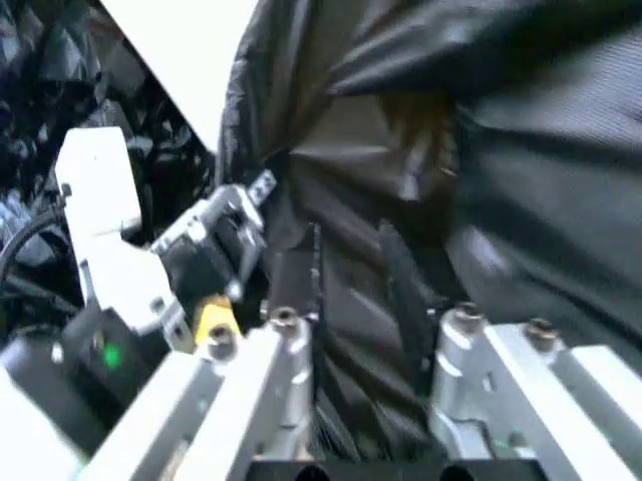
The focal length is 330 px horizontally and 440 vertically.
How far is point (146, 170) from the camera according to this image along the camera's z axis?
63.9cm

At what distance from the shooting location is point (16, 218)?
598 mm

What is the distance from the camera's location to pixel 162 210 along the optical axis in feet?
2.223
